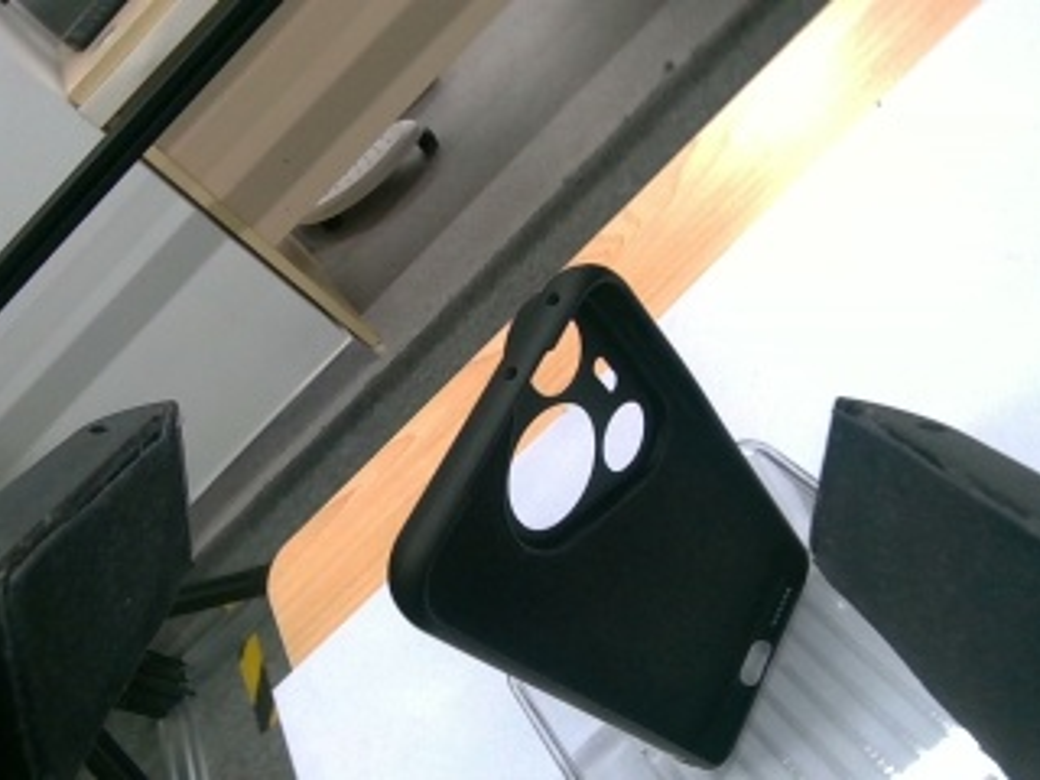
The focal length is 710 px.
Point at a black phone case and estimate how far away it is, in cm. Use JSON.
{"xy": [606, 528], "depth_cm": 16.5}
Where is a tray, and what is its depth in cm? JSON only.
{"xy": [856, 732], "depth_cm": 20.9}
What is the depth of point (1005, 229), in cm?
26.0
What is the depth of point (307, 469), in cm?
148.2
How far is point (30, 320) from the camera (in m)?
1.184
